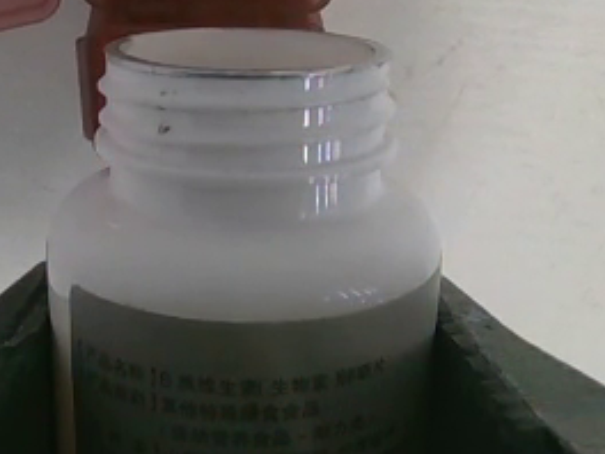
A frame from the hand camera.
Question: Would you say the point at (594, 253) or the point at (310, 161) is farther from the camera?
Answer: The point at (594, 253).

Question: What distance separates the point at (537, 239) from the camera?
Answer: Around 21.1cm.

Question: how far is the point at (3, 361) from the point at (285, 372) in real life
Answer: Around 3.1cm.

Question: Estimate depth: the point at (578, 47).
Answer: Around 17.3cm.

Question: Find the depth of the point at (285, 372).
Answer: Around 9.8cm.

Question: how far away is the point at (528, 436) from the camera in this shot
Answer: Around 8.1cm.

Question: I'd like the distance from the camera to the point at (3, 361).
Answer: Around 9.8cm.

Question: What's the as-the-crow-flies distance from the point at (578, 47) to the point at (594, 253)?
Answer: Around 6.1cm.

